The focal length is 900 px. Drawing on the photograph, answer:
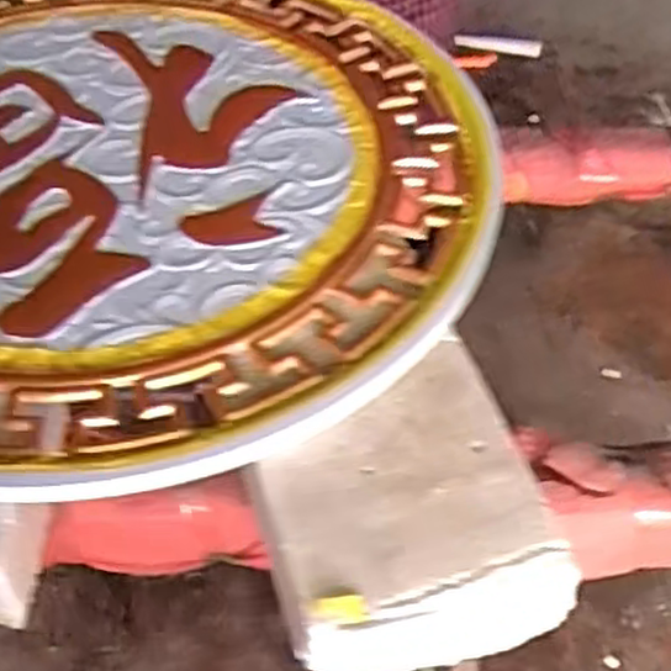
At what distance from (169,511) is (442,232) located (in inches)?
14.33

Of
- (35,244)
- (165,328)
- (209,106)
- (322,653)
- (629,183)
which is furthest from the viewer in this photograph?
(629,183)

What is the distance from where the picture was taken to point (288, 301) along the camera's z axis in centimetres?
79.5

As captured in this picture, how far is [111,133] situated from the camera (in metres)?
0.940

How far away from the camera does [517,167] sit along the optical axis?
3.777 ft

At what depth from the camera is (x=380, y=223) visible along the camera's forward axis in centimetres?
87.5

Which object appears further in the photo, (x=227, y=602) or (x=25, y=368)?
(x=227, y=602)

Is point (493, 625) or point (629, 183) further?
point (629, 183)

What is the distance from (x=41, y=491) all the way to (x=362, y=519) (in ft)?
0.782

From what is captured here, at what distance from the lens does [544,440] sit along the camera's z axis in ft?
2.746

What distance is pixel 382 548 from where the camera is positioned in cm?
64.0

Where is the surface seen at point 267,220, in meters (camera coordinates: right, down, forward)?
(-0.065, -0.104, 0.850)

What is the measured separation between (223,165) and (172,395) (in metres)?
0.283

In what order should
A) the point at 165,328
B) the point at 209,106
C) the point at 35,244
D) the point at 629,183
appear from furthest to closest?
1. the point at 629,183
2. the point at 209,106
3. the point at 35,244
4. the point at 165,328

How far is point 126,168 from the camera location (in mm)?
905

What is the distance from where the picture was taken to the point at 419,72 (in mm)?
1041

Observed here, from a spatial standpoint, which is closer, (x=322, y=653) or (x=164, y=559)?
(x=322, y=653)

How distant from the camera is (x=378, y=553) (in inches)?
25.05

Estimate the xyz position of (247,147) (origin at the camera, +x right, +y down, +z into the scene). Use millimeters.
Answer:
(-91, -186, 934)

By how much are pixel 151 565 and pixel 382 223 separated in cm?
38.8

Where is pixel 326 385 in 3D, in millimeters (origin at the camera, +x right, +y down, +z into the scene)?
(-8, 41, 732)

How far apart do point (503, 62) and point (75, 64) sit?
192.7 cm

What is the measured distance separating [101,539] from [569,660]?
94.3 centimetres
